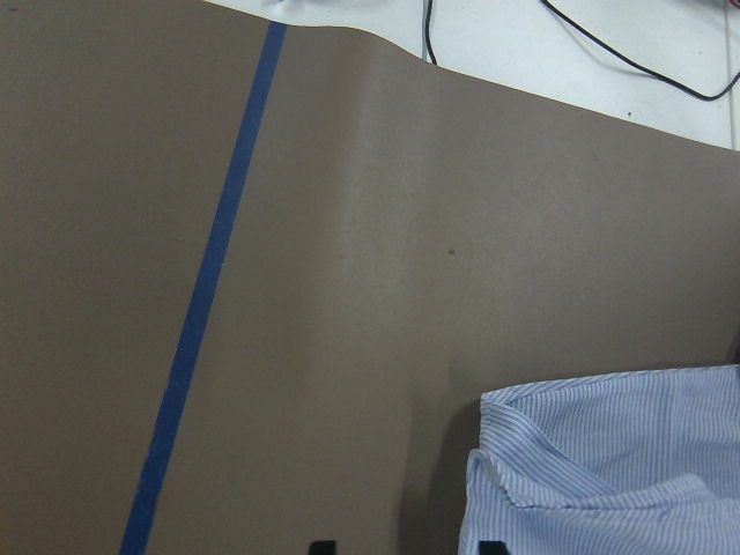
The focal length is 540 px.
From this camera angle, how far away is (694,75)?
1.681ft

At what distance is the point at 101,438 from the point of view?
0.23 metres

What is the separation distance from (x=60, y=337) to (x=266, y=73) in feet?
0.56

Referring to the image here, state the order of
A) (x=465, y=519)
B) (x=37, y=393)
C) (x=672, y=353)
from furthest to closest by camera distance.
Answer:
(x=672, y=353) → (x=465, y=519) → (x=37, y=393)

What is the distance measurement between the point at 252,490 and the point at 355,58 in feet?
0.78

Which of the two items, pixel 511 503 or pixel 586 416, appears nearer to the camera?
pixel 511 503

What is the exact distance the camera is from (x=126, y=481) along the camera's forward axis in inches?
9.04

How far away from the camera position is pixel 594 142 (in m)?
0.33

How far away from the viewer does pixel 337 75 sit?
30.8 centimetres

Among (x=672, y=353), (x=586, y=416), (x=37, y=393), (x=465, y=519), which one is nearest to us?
(x=37, y=393)

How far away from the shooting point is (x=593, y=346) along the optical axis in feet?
0.96

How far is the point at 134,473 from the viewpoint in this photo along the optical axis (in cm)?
23.1

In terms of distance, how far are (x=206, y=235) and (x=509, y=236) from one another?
0.16 meters

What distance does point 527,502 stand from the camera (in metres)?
0.26

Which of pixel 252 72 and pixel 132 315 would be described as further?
pixel 252 72

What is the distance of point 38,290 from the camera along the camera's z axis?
0.800 feet

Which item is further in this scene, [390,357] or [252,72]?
[252,72]

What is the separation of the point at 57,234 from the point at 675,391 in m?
0.33

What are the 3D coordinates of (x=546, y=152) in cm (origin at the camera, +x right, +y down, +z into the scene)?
(10.5, -7.7, 32.3)

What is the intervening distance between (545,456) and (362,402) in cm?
9.6

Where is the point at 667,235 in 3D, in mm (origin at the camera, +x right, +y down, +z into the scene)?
(179, -27, 323)

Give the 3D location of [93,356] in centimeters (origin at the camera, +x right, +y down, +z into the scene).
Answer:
(-12.4, 3.4, 24.1)

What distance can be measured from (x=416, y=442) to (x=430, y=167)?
0.15m
